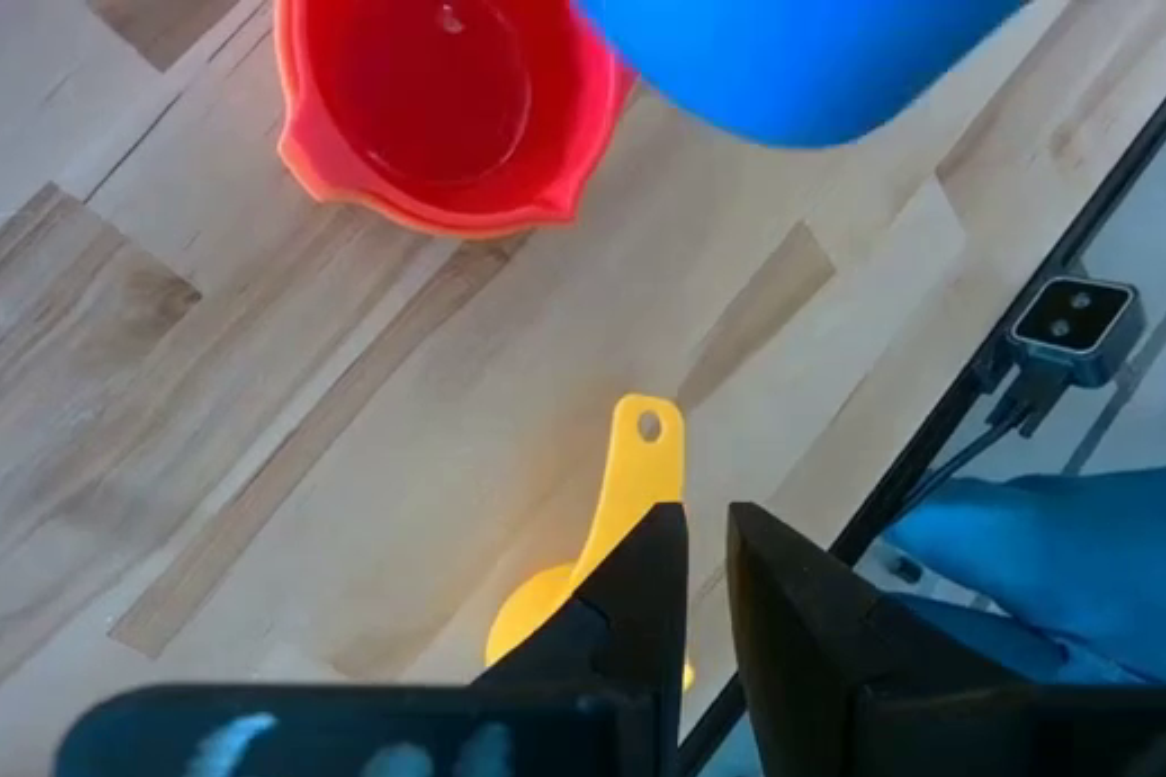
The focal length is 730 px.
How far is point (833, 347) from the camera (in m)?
0.331
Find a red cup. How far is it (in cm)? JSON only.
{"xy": [453, 93], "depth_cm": 21.8}
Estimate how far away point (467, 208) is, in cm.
19.4
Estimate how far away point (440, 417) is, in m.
0.252
